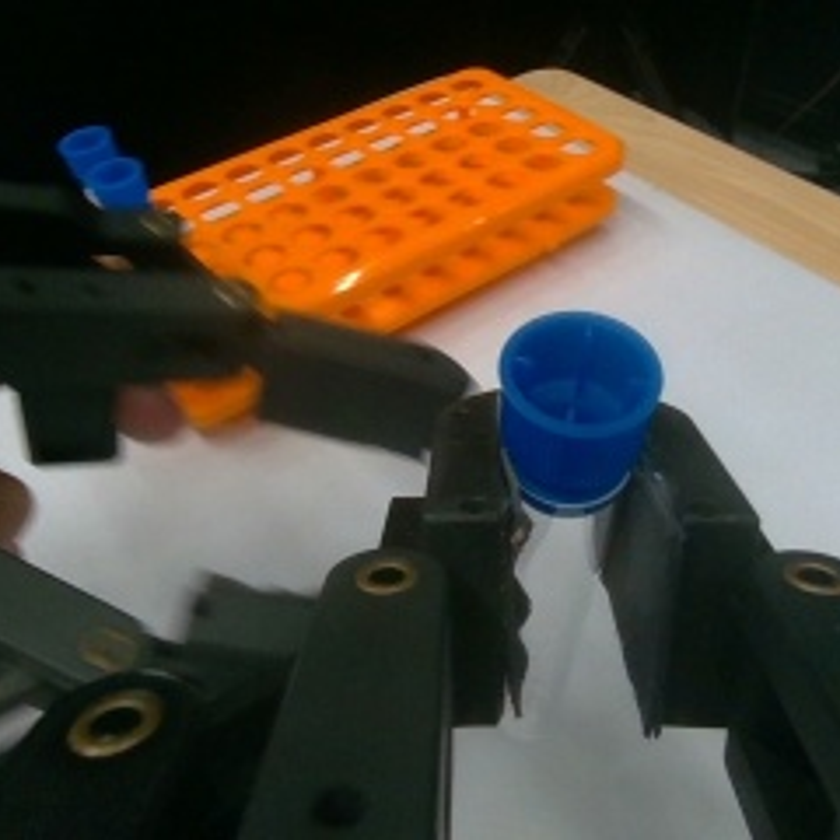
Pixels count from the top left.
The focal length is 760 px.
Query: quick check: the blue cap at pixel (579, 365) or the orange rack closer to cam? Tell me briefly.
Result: I'd say the blue cap.
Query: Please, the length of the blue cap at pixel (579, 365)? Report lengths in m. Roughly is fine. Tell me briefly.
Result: It's about 0.02 m long.
